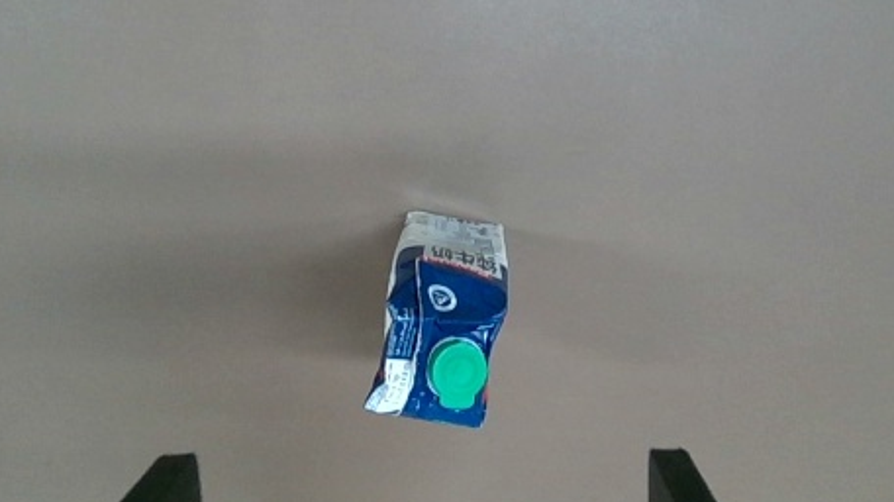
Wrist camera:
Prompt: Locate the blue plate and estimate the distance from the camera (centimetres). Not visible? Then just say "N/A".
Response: N/A

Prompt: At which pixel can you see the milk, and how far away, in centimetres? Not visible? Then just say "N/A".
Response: (444, 344), 41.2 cm

